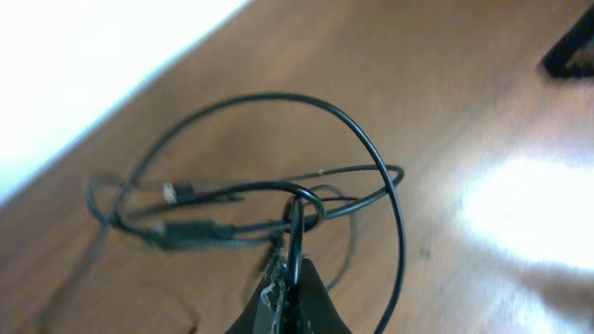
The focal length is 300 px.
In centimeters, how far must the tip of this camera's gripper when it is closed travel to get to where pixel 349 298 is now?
35.0

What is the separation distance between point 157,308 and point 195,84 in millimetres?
327

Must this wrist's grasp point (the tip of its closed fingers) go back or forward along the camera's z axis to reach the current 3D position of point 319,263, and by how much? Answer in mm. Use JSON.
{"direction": "forward", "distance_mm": 321}

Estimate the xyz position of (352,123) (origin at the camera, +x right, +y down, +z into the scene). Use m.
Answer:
(0.082, -0.066, 0.454)

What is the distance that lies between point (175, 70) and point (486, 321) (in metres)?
0.581

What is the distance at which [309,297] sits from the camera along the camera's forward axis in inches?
2.70

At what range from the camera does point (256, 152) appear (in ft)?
1.471

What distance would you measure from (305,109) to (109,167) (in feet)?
0.994

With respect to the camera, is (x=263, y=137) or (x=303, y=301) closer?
(x=303, y=301)

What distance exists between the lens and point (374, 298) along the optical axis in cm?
40.7

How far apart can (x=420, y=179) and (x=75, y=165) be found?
1.673 ft

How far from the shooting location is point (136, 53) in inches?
16.87

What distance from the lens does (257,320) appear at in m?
0.059

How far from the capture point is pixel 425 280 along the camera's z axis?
0.413m

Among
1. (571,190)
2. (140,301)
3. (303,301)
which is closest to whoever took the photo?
(303,301)

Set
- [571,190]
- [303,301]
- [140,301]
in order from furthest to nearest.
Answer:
[571,190] → [140,301] → [303,301]

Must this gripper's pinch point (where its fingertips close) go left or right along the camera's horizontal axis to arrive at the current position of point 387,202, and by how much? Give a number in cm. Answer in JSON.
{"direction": "right", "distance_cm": 13.1}

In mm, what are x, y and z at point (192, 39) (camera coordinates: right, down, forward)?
(-171, -209, 488)

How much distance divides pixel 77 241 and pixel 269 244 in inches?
10.58

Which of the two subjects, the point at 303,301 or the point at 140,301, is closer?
the point at 303,301

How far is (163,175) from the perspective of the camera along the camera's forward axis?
1.440ft

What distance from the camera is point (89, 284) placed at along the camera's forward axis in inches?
15.96

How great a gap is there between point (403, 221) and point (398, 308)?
11.7cm

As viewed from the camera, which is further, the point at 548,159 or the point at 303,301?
the point at 548,159

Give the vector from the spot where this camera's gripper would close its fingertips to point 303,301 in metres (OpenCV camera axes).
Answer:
(0.002, -0.004, -0.029)

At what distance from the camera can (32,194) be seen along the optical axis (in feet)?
1.413

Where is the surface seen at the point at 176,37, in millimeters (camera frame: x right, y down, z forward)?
(-187, -202, 464)
